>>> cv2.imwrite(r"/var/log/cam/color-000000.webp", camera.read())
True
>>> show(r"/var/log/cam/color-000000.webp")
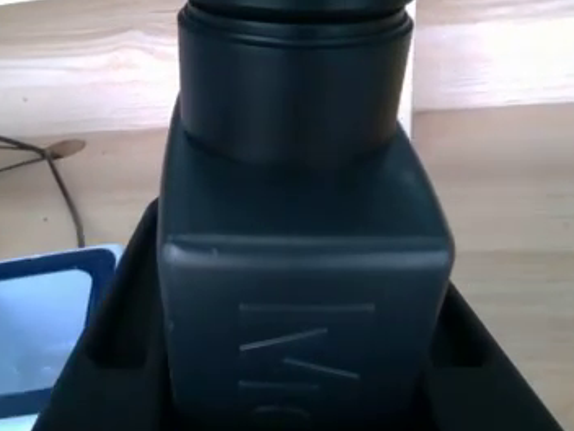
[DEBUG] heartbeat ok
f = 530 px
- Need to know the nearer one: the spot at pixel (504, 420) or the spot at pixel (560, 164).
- Depth-wise, of the spot at pixel (504, 420) and the spot at pixel (560, 164), the nearer is the spot at pixel (504, 420).
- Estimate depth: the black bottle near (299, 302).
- The estimated depth of the black bottle near (299, 302) from the camera is 6.5 cm.
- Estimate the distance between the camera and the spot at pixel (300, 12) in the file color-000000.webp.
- The camera sees the spot at pixel (300, 12) in the file color-000000.webp at a depth of 6.2 cm.
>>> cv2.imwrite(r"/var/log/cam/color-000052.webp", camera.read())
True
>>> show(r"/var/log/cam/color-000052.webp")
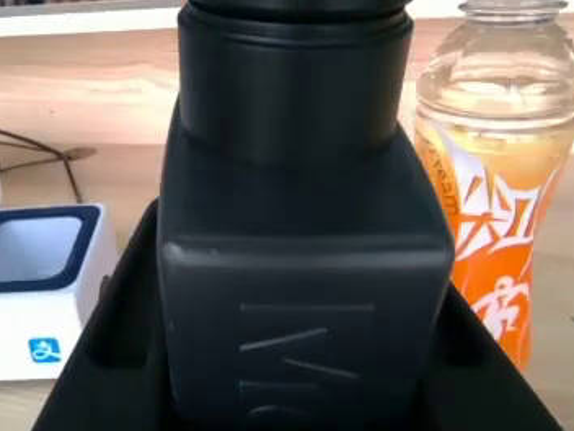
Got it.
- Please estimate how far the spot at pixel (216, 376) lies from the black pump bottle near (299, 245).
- Between the spot at pixel (216, 376) and the black pump bottle near (299, 245), the distance is 2.3 cm.
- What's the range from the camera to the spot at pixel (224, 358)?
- The camera sees the spot at pixel (224, 358) at a depth of 6.9 cm.
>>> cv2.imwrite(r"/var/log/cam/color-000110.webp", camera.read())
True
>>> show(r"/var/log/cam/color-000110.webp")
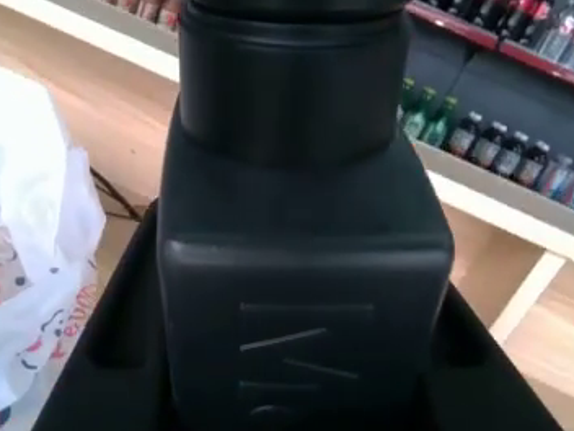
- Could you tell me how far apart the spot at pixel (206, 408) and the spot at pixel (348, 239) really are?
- The real-world distance between the spot at pixel (206, 408) and the spot at pixel (348, 239) is approximately 3.3 cm.
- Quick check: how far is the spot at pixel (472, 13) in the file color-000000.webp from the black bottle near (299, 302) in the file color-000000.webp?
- From the spot at pixel (472, 13) in the file color-000000.webp to the black bottle near (299, 302) in the file color-000000.webp it is 45.9 cm.
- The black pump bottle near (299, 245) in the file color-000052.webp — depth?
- The black pump bottle near (299, 245) in the file color-000052.webp appears at a camera distance of 6.2 cm.
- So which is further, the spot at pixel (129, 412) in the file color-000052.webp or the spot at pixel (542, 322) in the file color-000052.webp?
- Of the pair the spot at pixel (129, 412) in the file color-000052.webp and the spot at pixel (542, 322) in the file color-000052.webp, the one farther out is the spot at pixel (542, 322) in the file color-000052.webp.
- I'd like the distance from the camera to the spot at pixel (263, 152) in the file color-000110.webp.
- The distance from the camera to the spot at pixel (263, 152) in the file color-000110.webp is 6.9 cm.
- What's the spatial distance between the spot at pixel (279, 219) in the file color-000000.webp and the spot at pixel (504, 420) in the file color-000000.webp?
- From the spot at pixel (279, 219) in the file color-000000.webp to the spot at pixel (504, 420) in the file color-000000.webp it is 4.2 cm.
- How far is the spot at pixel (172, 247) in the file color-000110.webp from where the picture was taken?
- From the lens, the spot at pixel (172, 247) in the file color-000110.webp is about 6.1 cm away.
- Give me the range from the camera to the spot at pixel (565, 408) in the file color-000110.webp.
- The distance between the lens and the spot at pixel (565, 408) in the file color-000110.webp is 56.1 cm.
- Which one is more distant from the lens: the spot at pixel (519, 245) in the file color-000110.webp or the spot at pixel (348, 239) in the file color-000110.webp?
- Seen from the camera, of the spot at pixel (519, 245) in the file color-000110.webp and the spot at pixel (348, 239) in the file color-000110.webp the further one is the spot at pixel (519, 245) in the file color-000110.webp.
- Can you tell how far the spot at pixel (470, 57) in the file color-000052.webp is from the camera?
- The range from the camera to the spot at pixel (470, 57) in the file color-000052.webp is 21.5 cm.
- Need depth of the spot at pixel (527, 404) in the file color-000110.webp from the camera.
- From the lens, the spot at pixel (527, 404) in the file color-000110.webp is about 7.7 cm away.
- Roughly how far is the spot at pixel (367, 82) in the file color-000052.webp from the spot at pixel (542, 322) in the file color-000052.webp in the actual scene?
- The straight-line distance between the spot at pixel (367, 82) in the file color-000052.webp and the spot at pixel (542, 322) in the file color-000052.webp is 33.3 cm.
